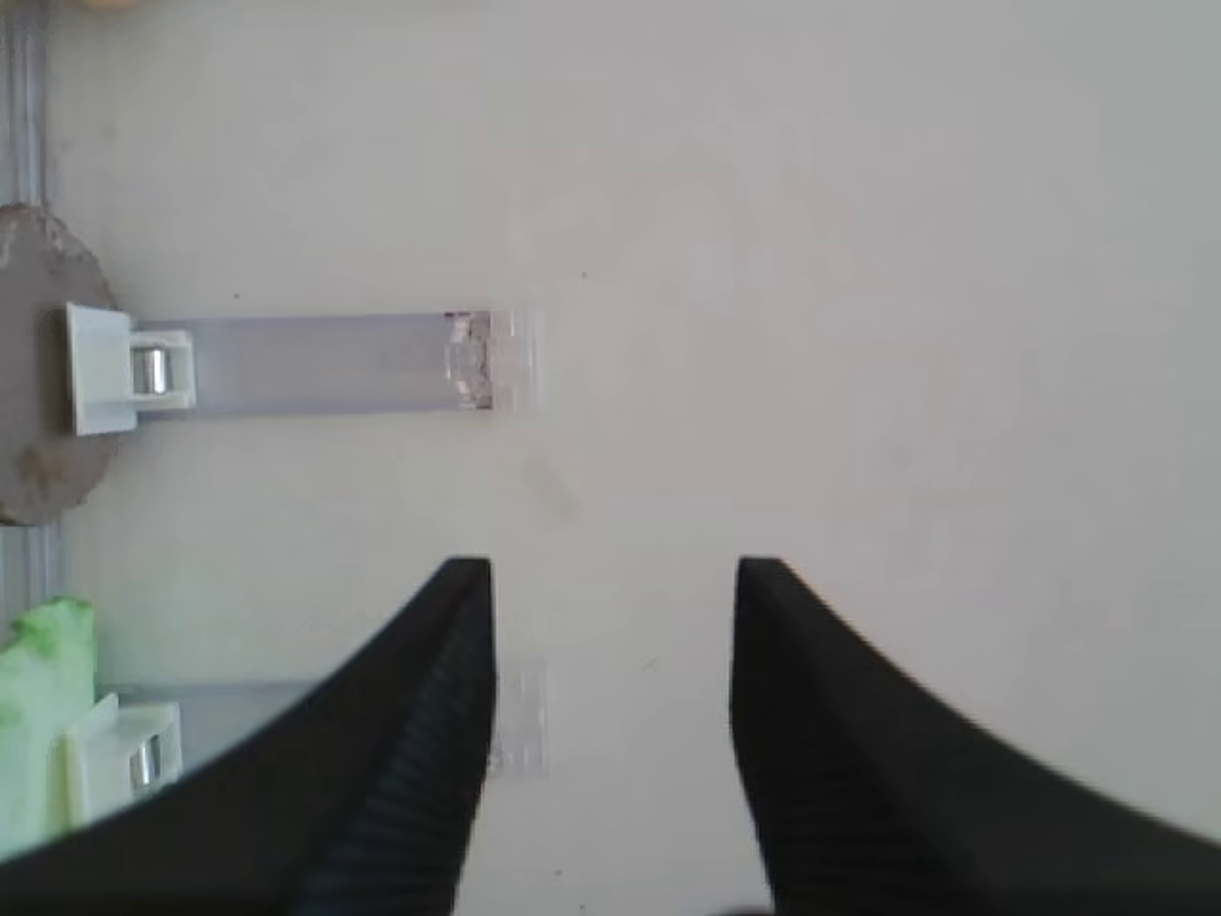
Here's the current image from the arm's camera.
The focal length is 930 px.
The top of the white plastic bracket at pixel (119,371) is 48 millimeters above the table.
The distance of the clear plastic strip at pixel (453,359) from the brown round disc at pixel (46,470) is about 125 millimeters.
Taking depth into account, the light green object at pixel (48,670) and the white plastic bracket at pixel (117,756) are 38 millimeters apart.
